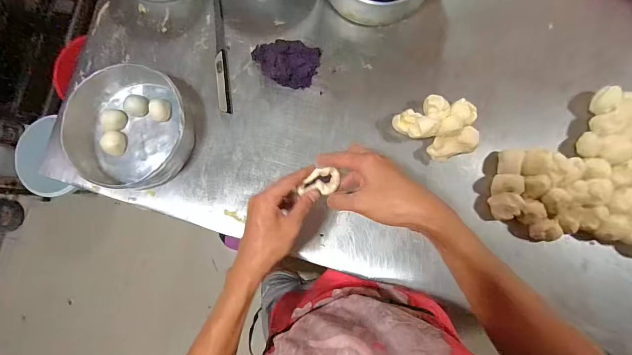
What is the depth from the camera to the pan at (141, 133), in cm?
57.1
